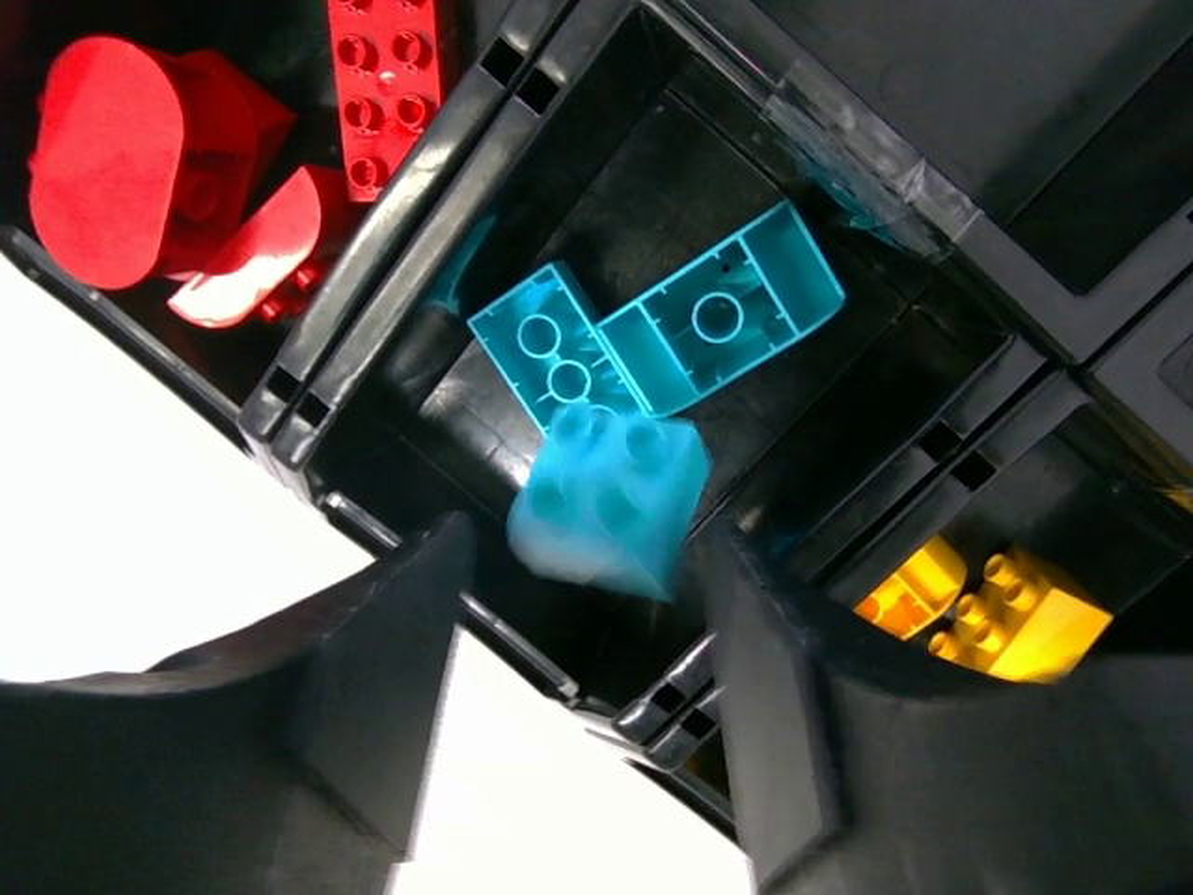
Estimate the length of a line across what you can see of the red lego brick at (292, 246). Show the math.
Actual size ≈ 5.7 cm
Edges: (215, 327), (345, 193)
Size in the image = sqrt((345 - 215)^2 + (327 - 193)^2) = 187 px
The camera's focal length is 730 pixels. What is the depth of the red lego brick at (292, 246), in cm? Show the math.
Depth = focal length * actual size / size in the image = 730 * 5.7 / 187 = 22.3 cm
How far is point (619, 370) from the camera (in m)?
0.210
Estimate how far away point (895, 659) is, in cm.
7.7
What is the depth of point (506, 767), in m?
0.287
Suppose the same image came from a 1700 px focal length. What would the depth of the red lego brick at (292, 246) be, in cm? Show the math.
Depth = focal length * actual size / size in the image = 1700 * 5.7 / 187 = 51.8 cm
